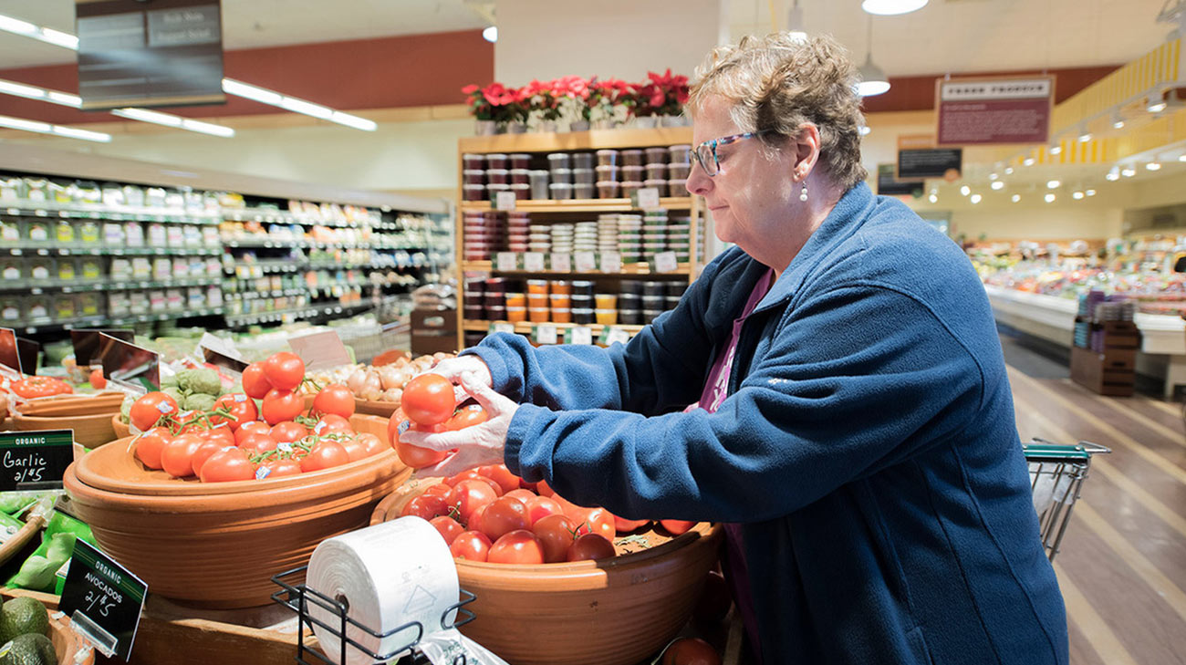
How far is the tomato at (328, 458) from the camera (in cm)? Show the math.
Opposite edges: (299, 463), (348, 452)
Physical size ≈ 9.8 cm
Apparent size = sqrt((348 - 299)^2 + (463 - 452)^2) = 50 px
Focal length ≈ 740 px
Depth = focal length * physical size / apparent size = 740 * 9.8 / 50 = 145.0 cm
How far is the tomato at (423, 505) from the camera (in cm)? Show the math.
Opposite edges: (404, 506), (446, 512)
Physical size ≈ 8.3 cm
Apparent size = sqrt((446 - 404)^2 + (512 - 506)^2) = 42 px
Depth = focal length * physical size / apparent size = 740 * 8.3 / 42 = 146.2 cm
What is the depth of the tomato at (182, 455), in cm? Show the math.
Opposite edges: (162, 468), (204, 440)
Physical size ≈ 10.2 cm
Apparent size = sqrt((204 - 162)^2 + (468 - 440)^2) = 50 px
Depth = focal length * physical size / apparent size = 740 * 10.2 / 50 = 151.0 cm
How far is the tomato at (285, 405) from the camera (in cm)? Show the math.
Opposite edges: (261, 408), (304, 408)
Physical size ≈ 10.7 cm
Apparent size = 304 - 261 = 43 px
Depth = focal length * physical size / apparent size = 740 * 10.7 / 43 = 184.1 cm
